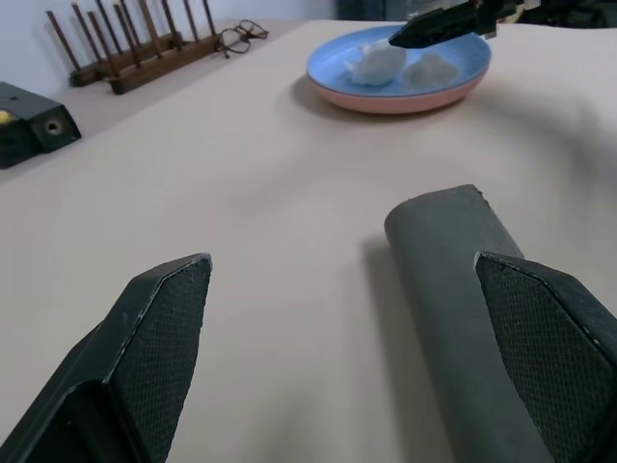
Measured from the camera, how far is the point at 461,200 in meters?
0.206

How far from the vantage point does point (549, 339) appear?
7.1 centimetres

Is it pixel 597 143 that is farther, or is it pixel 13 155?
pixel 13 155

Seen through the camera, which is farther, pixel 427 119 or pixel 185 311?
pixel 427 119

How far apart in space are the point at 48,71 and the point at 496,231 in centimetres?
61.4

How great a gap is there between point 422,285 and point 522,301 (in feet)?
0.311

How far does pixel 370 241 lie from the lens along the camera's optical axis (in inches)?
9.37

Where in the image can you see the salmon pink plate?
(386,102)

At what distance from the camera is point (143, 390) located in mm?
64

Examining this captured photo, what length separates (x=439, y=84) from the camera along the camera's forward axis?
0.352 meters

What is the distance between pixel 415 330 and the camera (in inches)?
6.93

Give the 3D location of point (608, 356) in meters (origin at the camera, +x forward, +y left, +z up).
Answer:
(0.058, -0.046, -0.019)

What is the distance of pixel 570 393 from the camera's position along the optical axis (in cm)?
6.5

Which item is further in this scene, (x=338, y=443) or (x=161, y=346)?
(x=338, y=443)

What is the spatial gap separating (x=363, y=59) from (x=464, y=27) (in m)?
0.105

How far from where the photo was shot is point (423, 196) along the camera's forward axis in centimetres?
21.5

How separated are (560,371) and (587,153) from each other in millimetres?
291

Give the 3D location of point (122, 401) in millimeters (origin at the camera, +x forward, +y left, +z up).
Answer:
(58, 28, -26)
